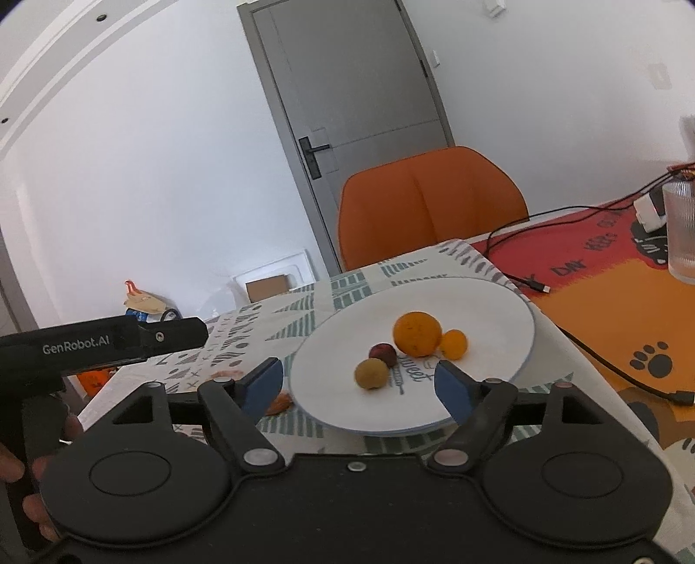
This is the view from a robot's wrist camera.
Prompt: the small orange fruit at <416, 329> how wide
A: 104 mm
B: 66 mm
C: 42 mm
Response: C: 42 mm

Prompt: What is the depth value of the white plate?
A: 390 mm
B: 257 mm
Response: B: 257 mm

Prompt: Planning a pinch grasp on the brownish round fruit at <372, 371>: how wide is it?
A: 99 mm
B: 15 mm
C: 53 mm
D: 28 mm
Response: D: 28 mm

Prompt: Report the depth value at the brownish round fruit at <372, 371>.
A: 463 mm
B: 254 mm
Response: B: 254 mm

